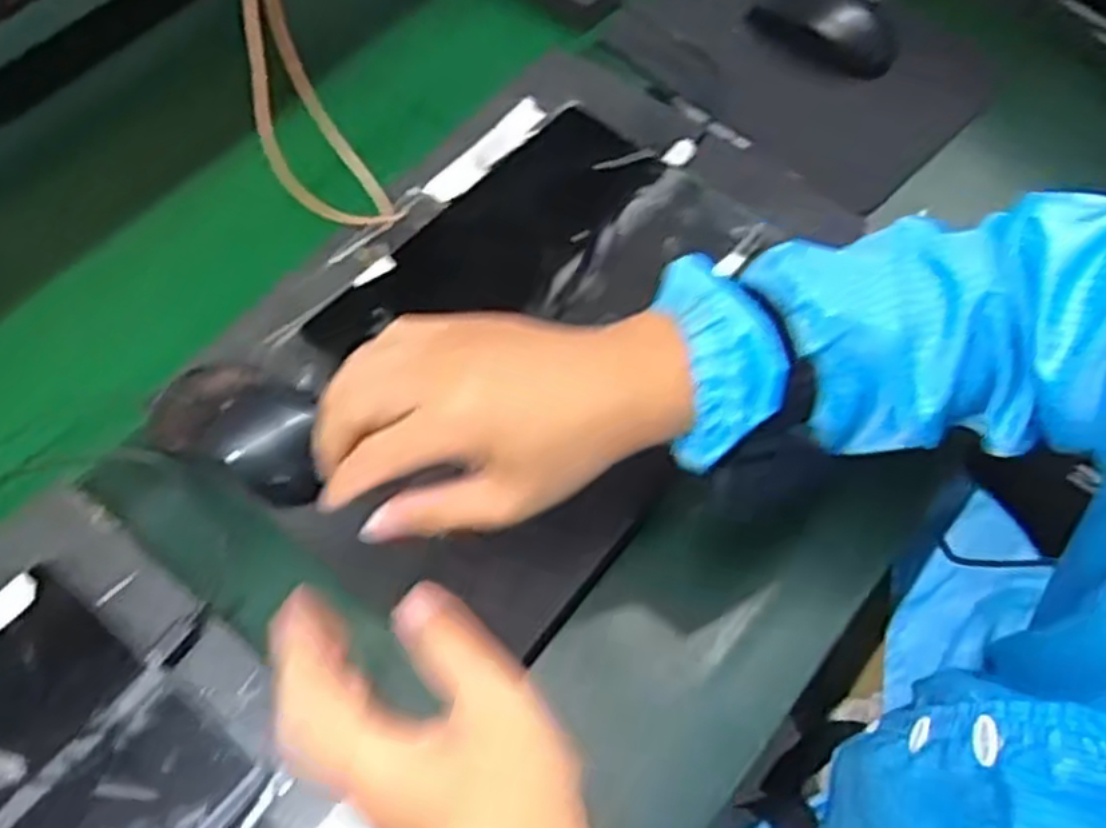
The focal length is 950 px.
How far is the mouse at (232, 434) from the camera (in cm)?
52.1
